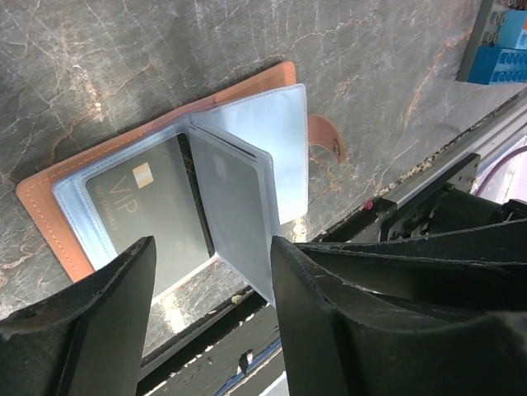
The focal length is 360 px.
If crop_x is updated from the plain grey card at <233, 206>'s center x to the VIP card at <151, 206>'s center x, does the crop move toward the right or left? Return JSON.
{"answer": "left"}

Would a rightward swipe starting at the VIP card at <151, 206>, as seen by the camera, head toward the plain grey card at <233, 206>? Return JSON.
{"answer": "yes"}

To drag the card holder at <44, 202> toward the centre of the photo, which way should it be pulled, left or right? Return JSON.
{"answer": "right"}

